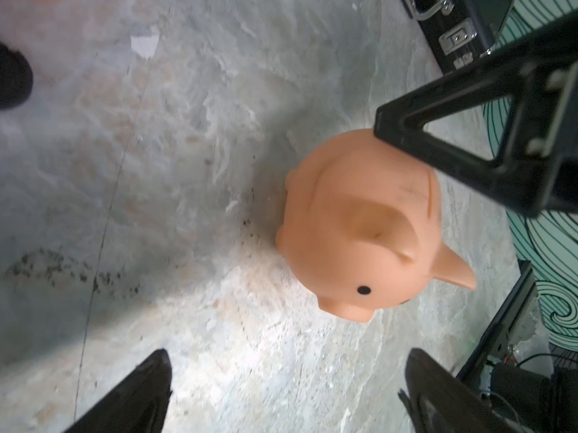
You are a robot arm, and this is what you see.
Query: how much to move the arm left or right and up or down so it lines up with the peach-pink piggy bank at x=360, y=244
Report lengths in centimetres.
Result: right by 3.8 centimeters, then up by 1.9 centimeters
Query: What distance is the peach-pink piggy bank from the camera at (centimetres)?
Result: about 12.8 centimeters
